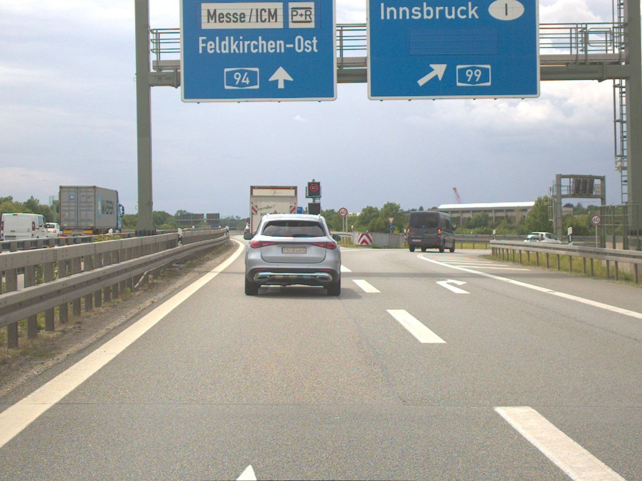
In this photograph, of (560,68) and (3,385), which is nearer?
(3,385)

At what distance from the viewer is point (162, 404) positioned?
11.1 m

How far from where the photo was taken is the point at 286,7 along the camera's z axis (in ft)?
138

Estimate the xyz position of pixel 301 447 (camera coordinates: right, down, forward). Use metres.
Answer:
(-0.13, 1.37, 9.13)

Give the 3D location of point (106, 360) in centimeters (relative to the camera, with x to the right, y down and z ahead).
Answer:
(-228, 126, 1460)

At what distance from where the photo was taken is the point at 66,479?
787 cm

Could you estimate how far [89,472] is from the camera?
801 cm

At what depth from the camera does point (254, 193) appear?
2499 inches

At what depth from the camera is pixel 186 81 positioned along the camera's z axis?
139ft

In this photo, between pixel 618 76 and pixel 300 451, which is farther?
pixel 618 76

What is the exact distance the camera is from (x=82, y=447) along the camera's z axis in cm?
901

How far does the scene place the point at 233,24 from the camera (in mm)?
41991

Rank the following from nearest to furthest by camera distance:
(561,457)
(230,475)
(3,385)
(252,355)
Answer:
(230,475) → (561,457) → (3,385) → (252,355)

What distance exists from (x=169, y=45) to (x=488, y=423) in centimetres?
3406

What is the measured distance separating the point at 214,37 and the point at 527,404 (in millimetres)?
31875

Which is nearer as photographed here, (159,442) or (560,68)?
(159,442)

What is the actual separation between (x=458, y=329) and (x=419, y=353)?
3509mm

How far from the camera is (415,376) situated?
1324cm

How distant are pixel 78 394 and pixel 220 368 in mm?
2416

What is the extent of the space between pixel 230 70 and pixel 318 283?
57.7ft

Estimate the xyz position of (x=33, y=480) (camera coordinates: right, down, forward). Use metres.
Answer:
(-1.65, 1.37, 7.87)

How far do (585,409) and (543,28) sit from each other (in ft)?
107

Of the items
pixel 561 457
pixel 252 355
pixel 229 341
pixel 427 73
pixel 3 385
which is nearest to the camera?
pixel 561 457
